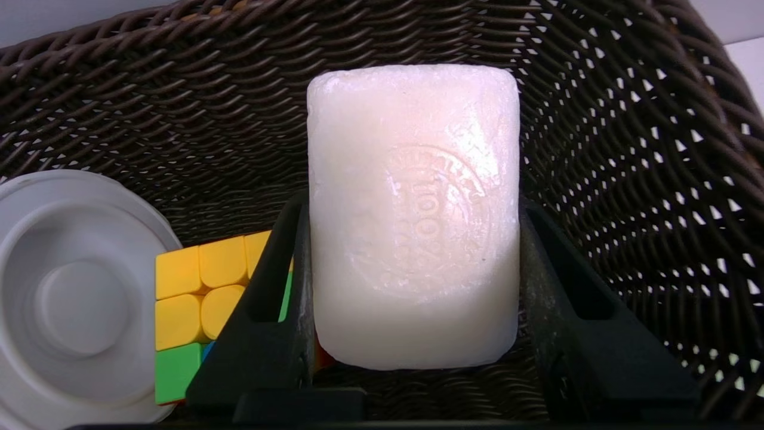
Reading the image from its top edge downward, does the white soap block located at column 411, row 215 come after the puzzle cube located at column 196, row 298?
A) yes
B) no
Answer: B
Which side of the white soap block located at column 411, row 215, left or right from the camera's view, is farther from the puzzle cube located at column 196, row 298 for a hand to reach in?
A) right
B) left
Answer: A
In pixel coordinates where y counts downward from the top row, which of the puzzle cube located at column 196, row 298 or the white soap block located at column 411, row 215 has the smaller y value?
A) the white soap block
B) the puzzle cube
Answer: A
Which direction, as seen by the camera, would carry the puzzle cube located at column 196, row 298 toward the white soap block located at column 411, row 215 rather than away from it: right or left?
A) right
B) left
Answer: A
